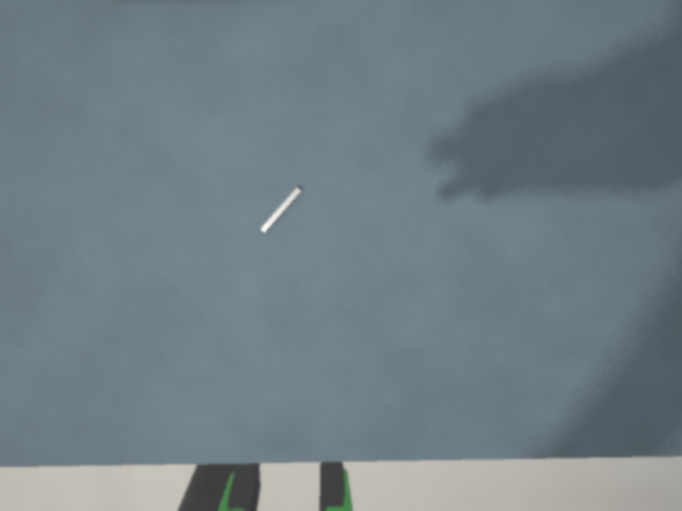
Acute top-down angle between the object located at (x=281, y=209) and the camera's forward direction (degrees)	41
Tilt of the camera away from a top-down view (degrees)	15
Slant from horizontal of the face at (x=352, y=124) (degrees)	0
